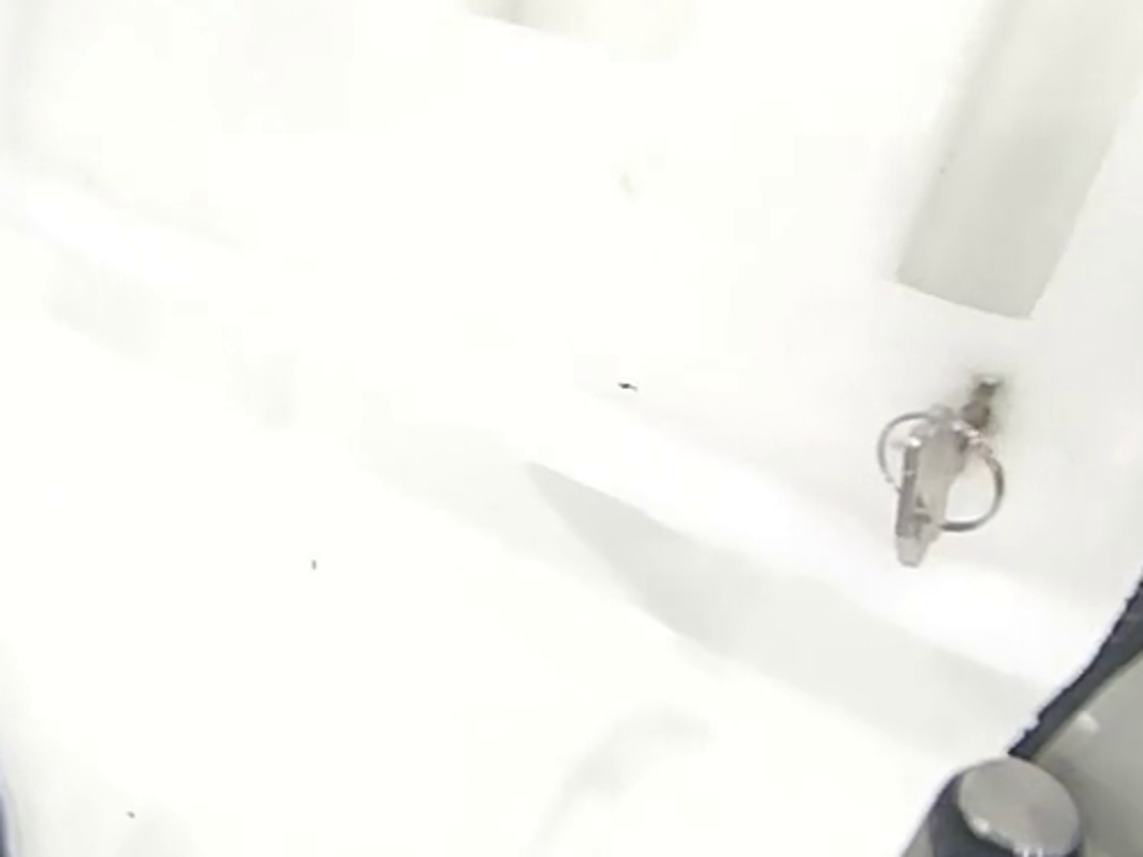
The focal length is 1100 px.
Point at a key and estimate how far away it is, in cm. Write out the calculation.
Location: (936, 462)
Endpoints: (883, 474), (1002, 471)
Span in the image = √((1002 − 883)² + (474 − 471)²) = 119 px
Actual span ≈ 1.8 cm
Distance = focal length × actual span ÷ span in the image = 1100 × 1.8 ÷ 119 = 16.6 cm
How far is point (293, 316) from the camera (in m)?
0.285
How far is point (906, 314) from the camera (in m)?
0.179
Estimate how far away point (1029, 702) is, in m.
0.208
